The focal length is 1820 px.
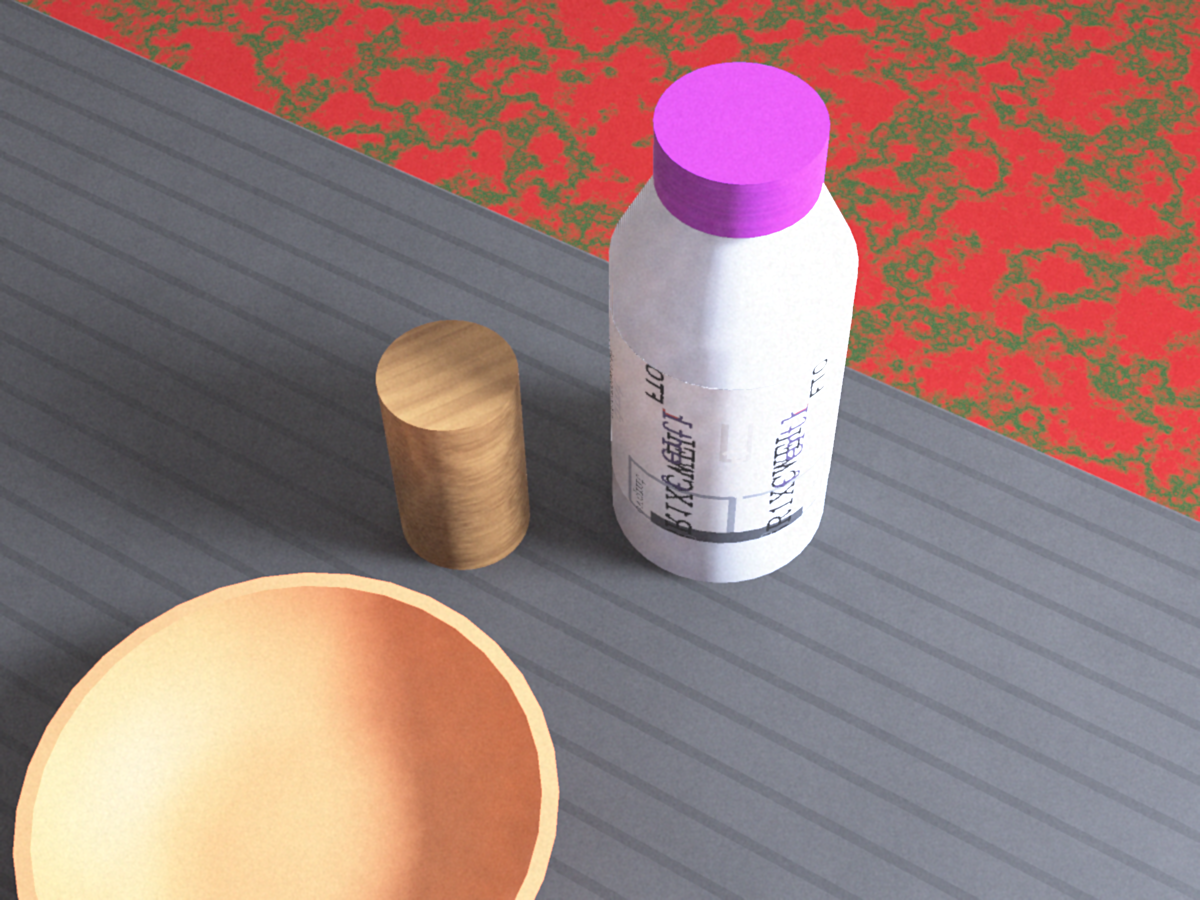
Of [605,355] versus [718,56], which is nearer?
[605,355]

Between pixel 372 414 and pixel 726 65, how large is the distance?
5.25 inches

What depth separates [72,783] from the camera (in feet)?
1.111

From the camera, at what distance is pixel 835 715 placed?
366 mm

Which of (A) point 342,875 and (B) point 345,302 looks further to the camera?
(B) point 345,302

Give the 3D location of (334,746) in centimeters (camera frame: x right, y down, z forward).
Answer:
(-5.2, 5.8, 35.8)

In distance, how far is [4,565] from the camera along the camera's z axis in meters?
0.390

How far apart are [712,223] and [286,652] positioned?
0.124 m

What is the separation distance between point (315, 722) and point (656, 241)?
0.119 m

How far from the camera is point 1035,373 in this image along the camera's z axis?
150.7 cm

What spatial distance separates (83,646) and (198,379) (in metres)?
0.072

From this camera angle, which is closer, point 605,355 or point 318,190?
point 605,355

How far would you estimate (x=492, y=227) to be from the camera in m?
0.447

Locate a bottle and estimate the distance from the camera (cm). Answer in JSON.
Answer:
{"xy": [728, 327], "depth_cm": 32.2}

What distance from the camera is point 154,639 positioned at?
1.146ft

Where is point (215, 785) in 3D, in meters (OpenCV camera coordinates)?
(-0.075, 0.065, 0.354)

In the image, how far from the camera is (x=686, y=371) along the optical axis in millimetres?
331

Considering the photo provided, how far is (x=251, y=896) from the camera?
1.116ft
